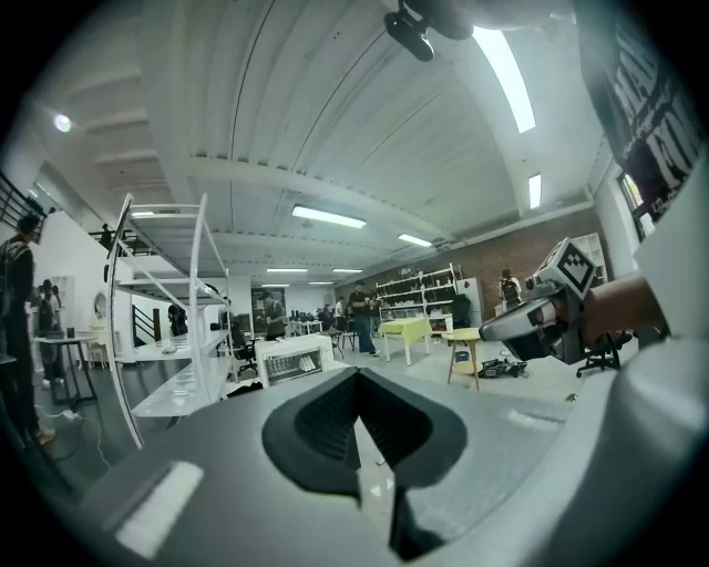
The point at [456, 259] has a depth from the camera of 4.35 m.
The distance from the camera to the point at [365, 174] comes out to 2.00 m.
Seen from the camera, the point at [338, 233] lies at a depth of 3.76 m.
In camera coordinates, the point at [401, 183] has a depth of 2.22 m.
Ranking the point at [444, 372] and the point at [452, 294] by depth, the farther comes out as the point at [452, 294].
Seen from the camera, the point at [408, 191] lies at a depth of 2.42 m.
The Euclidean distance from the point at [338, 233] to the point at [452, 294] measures 3.28 m.
